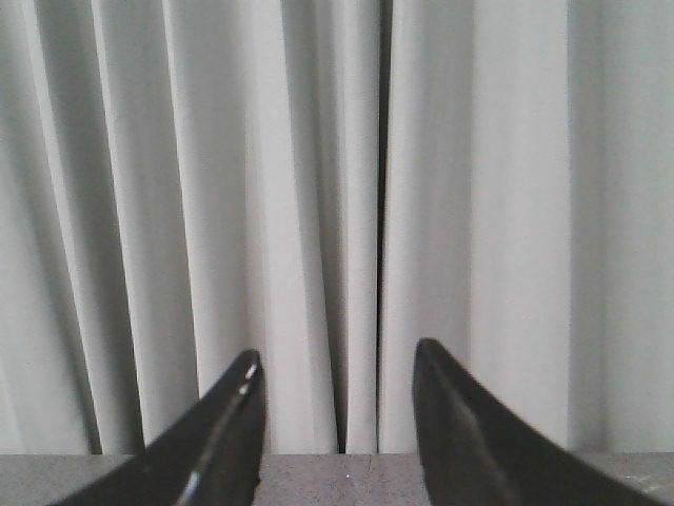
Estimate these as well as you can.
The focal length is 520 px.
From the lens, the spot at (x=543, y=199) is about 62.8 cm away.
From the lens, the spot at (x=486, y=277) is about 67.7 cm away.
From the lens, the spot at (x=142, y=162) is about 67.8 cm away.
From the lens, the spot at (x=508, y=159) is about 64.0 cm away.
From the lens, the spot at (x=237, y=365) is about 10.2 cm away.
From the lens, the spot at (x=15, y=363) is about 72.4 cm away.
